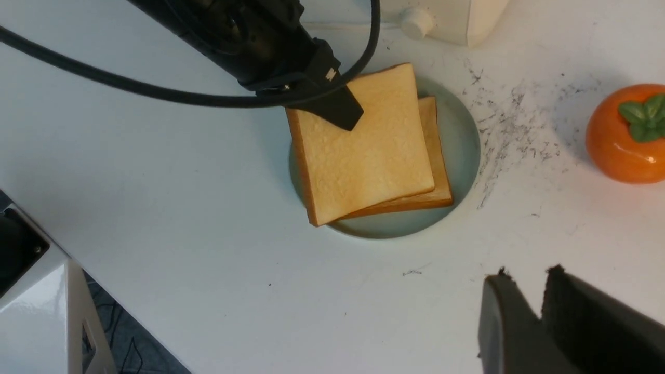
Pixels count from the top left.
What's the distance between the plate at (462,135) and point (560,251) (metres)? A rough figure will do. 0.14
What's the spatial distance between point (81,161) and point (635,335) (metres)? A rough figure will do. 0.58
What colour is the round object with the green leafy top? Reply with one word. Orange
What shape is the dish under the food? Round, like a disc
closer to camera: the plate at (462,135) or point (185,121)? plate at (462,135)
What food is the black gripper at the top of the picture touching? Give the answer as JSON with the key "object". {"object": "slice of bread"}
